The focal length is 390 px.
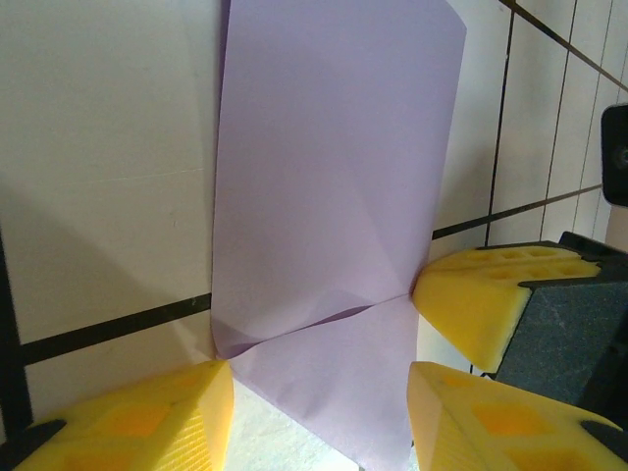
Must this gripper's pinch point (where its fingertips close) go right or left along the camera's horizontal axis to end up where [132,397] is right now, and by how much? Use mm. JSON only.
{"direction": "left", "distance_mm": 35}

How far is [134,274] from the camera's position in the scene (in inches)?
3.00

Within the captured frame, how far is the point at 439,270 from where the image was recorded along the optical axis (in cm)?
15.2

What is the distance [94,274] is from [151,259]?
0.42 inches

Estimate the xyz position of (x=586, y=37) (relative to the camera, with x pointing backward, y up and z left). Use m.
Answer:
(-0.272, 0.141, -0.194)

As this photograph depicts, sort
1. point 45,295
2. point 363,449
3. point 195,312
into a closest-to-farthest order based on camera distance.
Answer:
1. point 45,295
2. point 195,312
3. point 363,449

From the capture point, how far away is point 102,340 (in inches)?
2.92

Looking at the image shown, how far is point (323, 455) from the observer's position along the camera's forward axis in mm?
132

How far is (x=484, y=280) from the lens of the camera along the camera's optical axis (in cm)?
13.6

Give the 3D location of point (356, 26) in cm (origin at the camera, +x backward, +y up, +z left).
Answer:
(-10.8, 5.9, -1.2)

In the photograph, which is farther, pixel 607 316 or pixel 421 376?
pixel 607 316

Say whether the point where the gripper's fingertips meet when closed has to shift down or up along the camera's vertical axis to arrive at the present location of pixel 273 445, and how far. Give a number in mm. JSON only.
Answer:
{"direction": "down", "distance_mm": 27}

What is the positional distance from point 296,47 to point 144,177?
1.94 inches

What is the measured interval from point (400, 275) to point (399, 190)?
1.28 inches

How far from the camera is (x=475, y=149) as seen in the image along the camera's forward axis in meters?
0.176

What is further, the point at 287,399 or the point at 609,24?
the point at 609,24

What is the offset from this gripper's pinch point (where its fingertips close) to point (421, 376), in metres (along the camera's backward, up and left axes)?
(0.011, 0.005, -0.022)

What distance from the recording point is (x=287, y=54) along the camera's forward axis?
9.3 centimetres

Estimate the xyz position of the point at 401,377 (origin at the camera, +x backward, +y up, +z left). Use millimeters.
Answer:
(-162, -58, -38)

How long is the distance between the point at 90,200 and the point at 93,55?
0.081ft

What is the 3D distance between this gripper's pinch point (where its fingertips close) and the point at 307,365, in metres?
0.025

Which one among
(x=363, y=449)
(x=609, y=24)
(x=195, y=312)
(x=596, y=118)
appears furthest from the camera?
(x=596, y=118)

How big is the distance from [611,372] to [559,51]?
0.644ft

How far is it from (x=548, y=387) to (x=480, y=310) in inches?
1.39

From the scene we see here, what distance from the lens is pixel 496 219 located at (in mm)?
208

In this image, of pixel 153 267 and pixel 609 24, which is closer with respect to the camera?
pixel 153 267

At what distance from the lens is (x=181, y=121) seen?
0.078 meters
